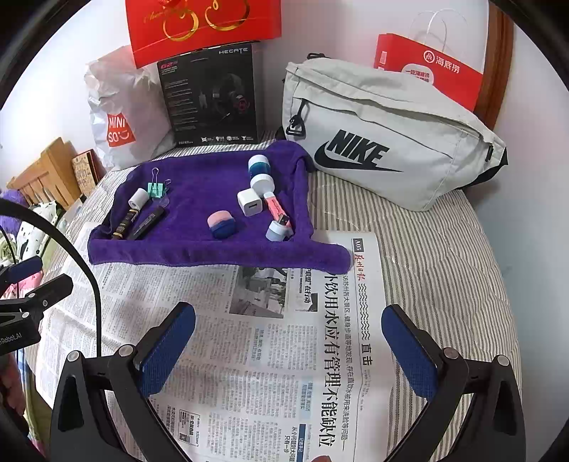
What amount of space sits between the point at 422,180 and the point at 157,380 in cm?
35.8

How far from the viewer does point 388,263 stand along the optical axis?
26.4cm

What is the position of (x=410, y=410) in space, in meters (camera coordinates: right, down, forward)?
(0.125, 0.175, 0.149)

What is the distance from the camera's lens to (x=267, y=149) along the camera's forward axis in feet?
1.220

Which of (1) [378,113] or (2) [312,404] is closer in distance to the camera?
(2) [312,404]

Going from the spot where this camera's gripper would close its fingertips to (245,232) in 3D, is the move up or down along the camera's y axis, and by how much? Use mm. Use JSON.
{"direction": "up", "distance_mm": 48}

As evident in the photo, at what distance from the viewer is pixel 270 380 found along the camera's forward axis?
6.97 inches

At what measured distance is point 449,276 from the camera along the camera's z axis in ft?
0.813

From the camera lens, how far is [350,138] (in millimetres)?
295

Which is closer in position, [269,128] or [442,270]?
[442,270]

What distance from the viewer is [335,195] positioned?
34.1 cm

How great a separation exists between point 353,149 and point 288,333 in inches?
10.67

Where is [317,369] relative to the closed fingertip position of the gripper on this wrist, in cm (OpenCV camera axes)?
(2.5, 8.7, 5.5)

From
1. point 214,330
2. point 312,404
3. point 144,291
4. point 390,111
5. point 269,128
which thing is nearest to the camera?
point 312,404

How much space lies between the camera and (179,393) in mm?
162

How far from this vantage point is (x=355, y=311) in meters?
0.224

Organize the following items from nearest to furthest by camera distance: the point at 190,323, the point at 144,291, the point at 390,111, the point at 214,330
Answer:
the point at 190,323
the point at 214,330
the point at 144,291
the point at 390,111

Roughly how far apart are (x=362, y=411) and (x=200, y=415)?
0.521 ft

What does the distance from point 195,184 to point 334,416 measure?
0.396 metres

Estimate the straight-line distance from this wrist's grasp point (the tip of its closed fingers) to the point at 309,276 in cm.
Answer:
12.6

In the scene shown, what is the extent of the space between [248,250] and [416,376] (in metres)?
0.204

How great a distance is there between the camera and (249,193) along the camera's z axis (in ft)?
0.979

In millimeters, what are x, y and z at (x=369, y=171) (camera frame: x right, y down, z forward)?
(124, -109, 312)

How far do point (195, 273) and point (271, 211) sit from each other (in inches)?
5.20

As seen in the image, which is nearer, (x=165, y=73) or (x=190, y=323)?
(x=190, y=323)

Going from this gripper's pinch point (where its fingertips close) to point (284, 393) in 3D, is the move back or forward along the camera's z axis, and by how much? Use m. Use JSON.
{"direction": "forward", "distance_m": 0.040}

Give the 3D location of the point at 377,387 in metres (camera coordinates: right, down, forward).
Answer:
(0.087, 0.145, 0.168)
